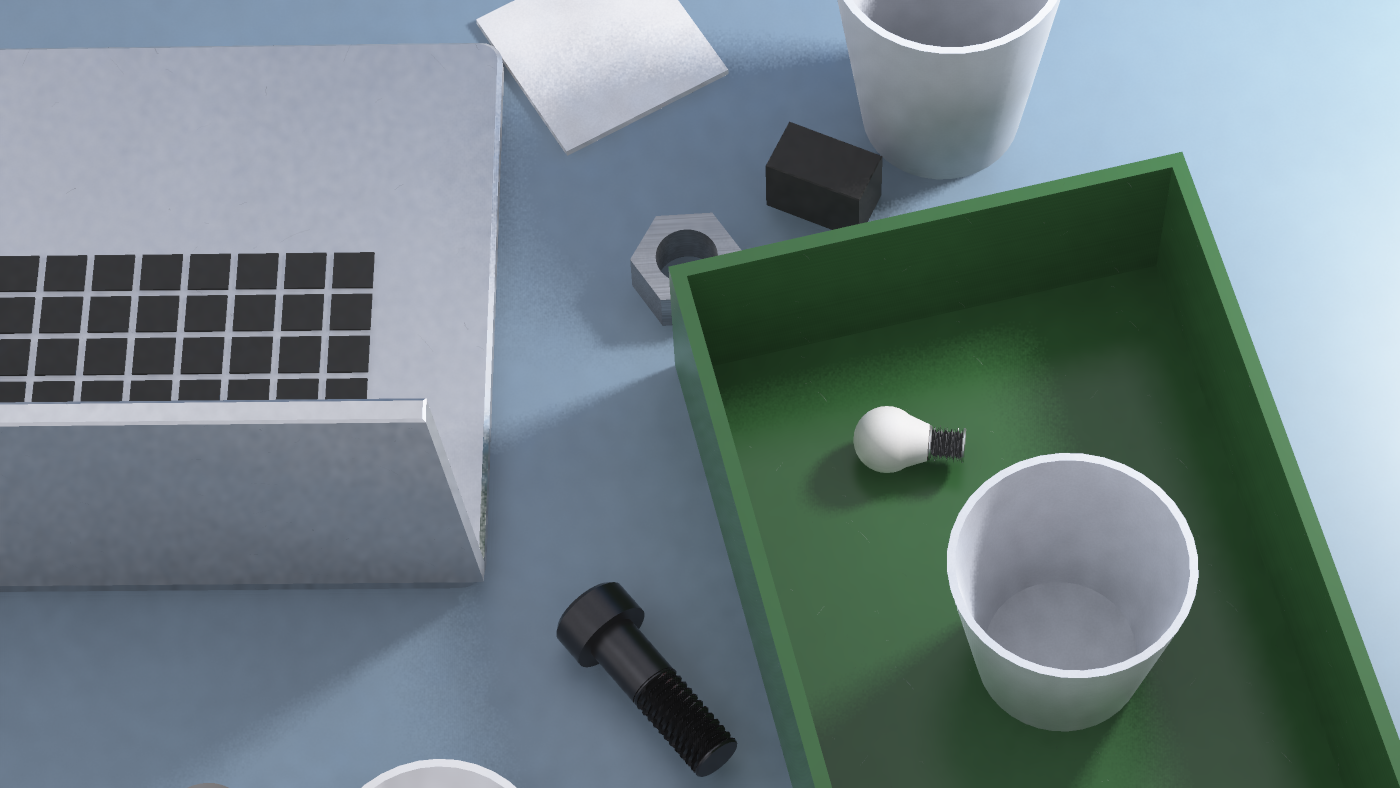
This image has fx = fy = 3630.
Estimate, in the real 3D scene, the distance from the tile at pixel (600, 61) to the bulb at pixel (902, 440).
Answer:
approx. 0.22 metres
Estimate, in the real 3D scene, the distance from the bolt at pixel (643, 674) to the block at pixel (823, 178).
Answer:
approx. 0.22 metres
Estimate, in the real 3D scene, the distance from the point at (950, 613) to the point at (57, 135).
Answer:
approx. 0.41 metres
